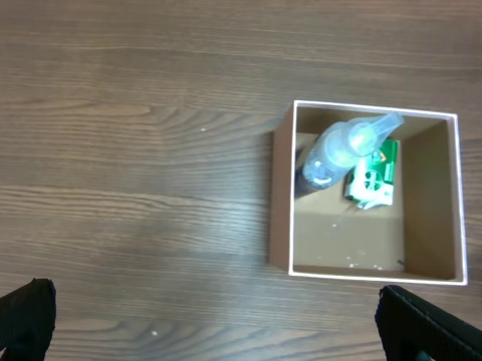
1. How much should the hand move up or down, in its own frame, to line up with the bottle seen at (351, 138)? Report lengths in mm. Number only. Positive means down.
22
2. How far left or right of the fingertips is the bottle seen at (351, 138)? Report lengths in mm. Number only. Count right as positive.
118
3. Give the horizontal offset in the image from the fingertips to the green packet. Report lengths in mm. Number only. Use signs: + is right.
195
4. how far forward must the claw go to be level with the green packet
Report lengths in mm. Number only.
308
